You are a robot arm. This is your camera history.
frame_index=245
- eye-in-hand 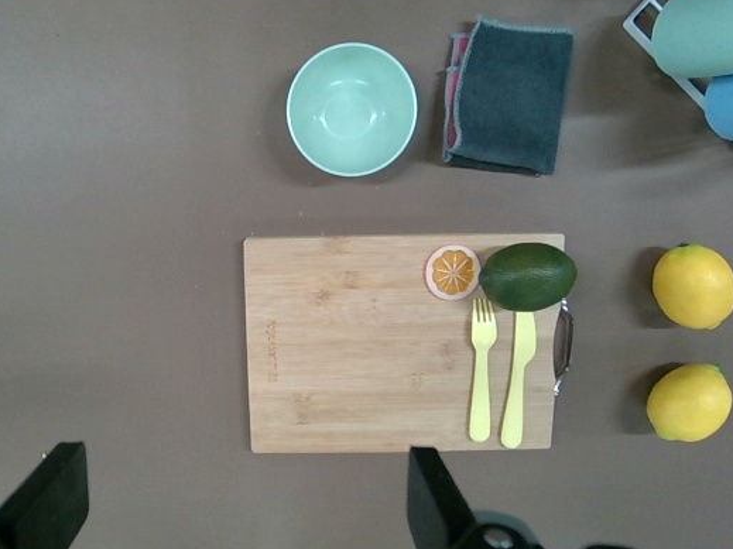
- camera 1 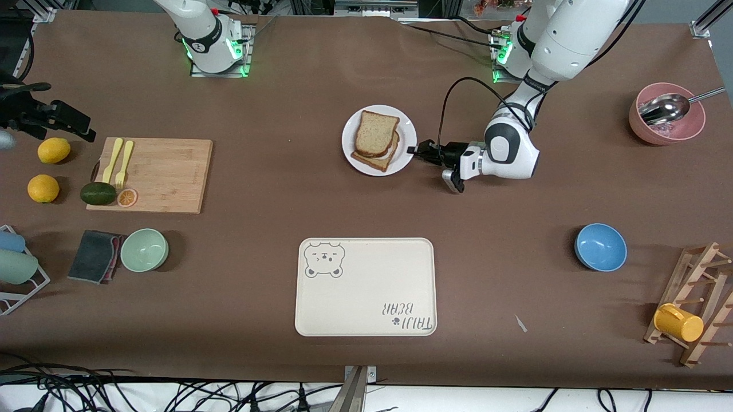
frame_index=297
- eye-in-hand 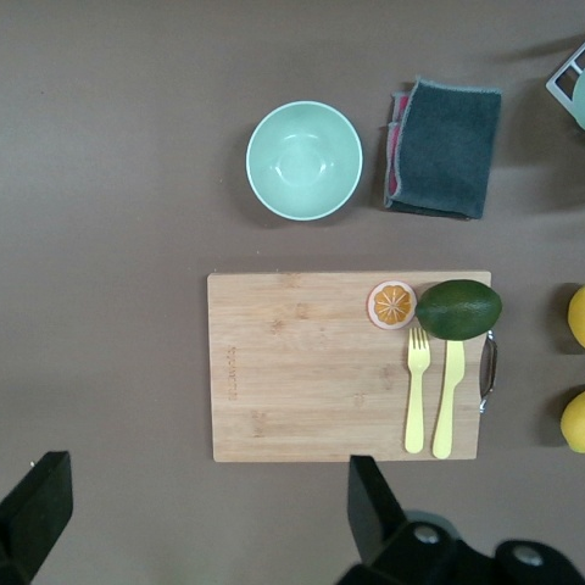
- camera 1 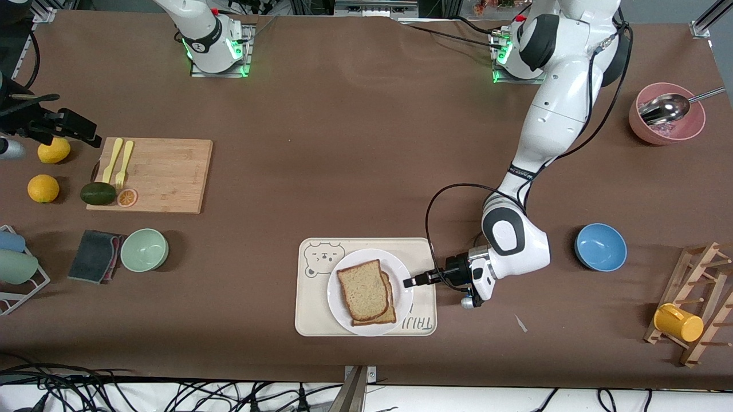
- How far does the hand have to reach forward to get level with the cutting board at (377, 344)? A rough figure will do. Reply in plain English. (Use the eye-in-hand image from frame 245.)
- The remaining forward travel before the fingers are even with the cutting board at (377, 344) is 0.41 m.
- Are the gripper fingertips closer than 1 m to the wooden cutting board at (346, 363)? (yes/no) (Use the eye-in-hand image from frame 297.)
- yes
